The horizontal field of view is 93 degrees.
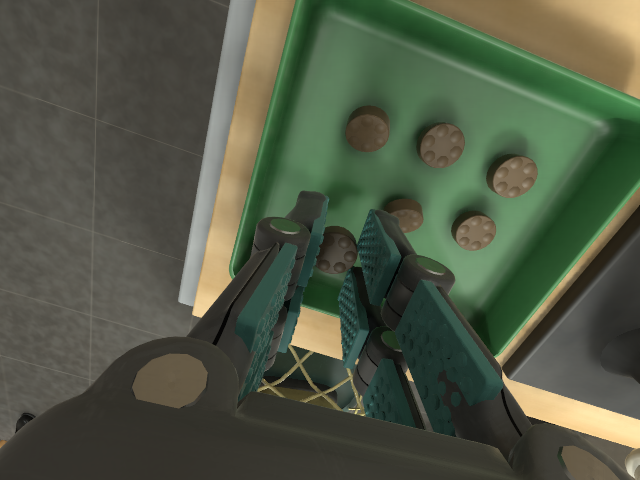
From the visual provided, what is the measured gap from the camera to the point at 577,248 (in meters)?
0.154

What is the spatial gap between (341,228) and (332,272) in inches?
0.84

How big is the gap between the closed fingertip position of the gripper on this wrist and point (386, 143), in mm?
81

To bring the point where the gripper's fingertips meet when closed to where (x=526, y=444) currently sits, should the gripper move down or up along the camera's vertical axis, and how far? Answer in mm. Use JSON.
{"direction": "down", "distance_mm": 17}

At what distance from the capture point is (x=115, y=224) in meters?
1.064

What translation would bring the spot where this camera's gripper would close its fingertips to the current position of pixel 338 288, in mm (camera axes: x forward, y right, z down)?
(72, 6, 20)

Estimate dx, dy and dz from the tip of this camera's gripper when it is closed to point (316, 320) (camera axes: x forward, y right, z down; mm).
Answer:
(95, -8, 47)

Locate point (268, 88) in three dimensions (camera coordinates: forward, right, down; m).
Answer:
(0.160, -0.027, -0.080)

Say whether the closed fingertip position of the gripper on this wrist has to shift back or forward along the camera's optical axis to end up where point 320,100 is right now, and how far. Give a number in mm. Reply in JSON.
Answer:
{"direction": "forward", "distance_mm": 30}

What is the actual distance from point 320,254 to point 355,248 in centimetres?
1.6

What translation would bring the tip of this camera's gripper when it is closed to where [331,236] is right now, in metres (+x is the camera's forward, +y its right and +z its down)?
(0.008, -0.001, -0.014)

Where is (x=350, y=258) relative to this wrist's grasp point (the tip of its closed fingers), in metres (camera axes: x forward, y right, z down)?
(0.011, 0.008, -0.004)

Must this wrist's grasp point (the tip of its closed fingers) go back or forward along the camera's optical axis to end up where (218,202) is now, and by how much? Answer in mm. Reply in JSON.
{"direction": "forward", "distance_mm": 60}

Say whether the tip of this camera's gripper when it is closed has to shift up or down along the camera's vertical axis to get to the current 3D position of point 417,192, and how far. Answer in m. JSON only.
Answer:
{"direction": "up", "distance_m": 0.040}

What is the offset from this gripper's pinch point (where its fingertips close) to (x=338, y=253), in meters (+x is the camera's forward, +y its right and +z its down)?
(0.011, 0.003, -0.006)

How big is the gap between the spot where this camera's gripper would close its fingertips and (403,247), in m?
0.036

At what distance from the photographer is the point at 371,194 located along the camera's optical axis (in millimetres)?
178

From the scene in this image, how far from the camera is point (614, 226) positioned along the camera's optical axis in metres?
0.181

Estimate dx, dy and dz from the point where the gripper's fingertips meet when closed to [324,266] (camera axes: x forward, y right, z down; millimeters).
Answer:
(13, -4, 0)

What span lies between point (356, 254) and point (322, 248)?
1.6 centimetres
